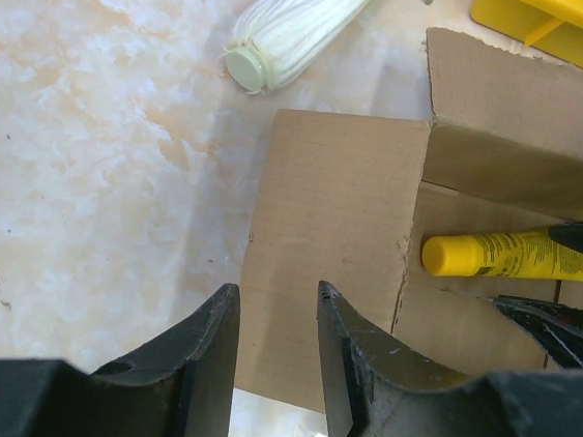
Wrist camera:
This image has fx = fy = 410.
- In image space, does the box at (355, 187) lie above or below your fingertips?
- above
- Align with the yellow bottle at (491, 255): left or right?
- right
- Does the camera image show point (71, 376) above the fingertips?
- no
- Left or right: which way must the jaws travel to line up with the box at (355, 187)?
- right
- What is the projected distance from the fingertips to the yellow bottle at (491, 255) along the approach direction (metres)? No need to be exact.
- 0.10 metres
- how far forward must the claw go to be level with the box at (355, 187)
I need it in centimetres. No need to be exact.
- 7 centimetres
